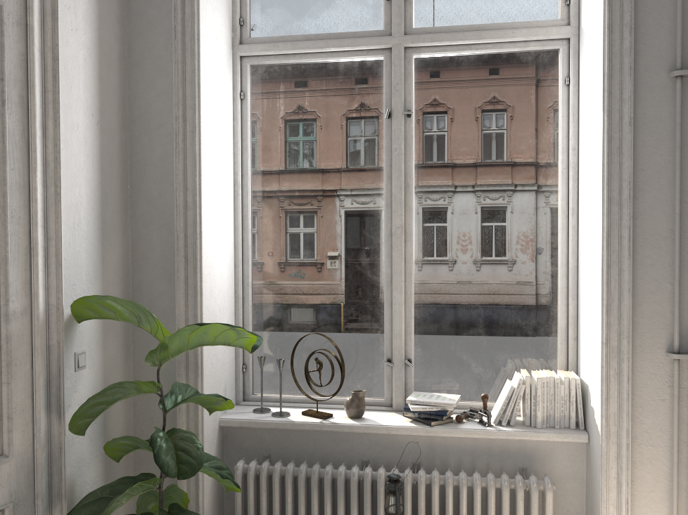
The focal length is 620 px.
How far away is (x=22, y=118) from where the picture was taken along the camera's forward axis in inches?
88.5

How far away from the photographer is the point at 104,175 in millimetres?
2760

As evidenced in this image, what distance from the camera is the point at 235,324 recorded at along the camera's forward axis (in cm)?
339

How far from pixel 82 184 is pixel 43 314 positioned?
0.58 metres

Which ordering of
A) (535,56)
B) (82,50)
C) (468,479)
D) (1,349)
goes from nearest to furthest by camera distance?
(1,349), (82,50), (468,479), (535,56)

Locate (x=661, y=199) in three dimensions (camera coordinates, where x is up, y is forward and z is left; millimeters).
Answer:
(244, 2614, -1325)

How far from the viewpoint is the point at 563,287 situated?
3155mm

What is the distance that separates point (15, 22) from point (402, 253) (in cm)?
198

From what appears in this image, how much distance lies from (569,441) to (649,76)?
165 centimetres

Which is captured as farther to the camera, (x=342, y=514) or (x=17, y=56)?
(x=342, y=514)

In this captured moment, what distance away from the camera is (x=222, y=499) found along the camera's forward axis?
320 centimetres

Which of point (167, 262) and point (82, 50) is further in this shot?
point (167, 262)

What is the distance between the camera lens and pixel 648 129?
262cm

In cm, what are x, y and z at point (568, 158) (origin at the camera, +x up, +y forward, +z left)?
(50, 314, -113)

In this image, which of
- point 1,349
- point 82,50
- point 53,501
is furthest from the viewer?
point 82,50

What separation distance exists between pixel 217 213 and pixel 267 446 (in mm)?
1216

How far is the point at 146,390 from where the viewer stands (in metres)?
2.46

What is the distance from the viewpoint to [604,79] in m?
2.63

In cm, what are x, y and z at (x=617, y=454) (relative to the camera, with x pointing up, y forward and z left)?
(-84, 266, -116)

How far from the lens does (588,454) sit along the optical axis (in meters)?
2.90

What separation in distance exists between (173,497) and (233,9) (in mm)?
2471

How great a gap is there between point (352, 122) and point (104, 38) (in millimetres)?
1263

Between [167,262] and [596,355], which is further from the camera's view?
[167,262]
